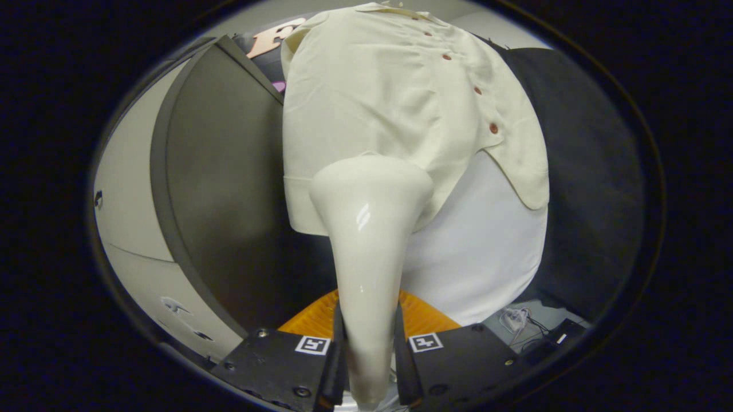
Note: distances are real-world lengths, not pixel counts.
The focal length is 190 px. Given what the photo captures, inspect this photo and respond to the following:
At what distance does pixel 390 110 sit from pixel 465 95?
11.9 centimetres

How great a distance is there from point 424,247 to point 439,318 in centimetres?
11.7

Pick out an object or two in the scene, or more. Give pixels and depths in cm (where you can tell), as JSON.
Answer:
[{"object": "dark curved panel", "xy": [223, 189]}, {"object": "garment steamer", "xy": [366, 240]}, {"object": "cream shirt", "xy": [389, 114], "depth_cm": 17.3}]

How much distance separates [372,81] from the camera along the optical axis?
164 millimetres

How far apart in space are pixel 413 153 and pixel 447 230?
0.107m

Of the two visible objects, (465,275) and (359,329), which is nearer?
(359,329)

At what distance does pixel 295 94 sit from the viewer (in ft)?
0.536

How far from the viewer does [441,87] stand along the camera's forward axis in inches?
6.90

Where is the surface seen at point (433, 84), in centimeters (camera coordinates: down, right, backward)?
(-18.7, 7.9, -17.4)

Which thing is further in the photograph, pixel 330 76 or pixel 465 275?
pixel 465 275

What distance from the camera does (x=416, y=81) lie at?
171 mm

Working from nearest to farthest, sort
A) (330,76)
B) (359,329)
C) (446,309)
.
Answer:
(359,329) < (330,76) < (446,309)

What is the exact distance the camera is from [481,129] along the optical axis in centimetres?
19.6

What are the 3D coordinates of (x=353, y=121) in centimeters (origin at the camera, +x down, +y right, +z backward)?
(-10.7, -1.8, -17.0)

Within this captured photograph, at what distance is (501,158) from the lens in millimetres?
204

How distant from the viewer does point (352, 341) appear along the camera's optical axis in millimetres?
90

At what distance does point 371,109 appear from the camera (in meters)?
0.169

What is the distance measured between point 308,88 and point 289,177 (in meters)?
0.125
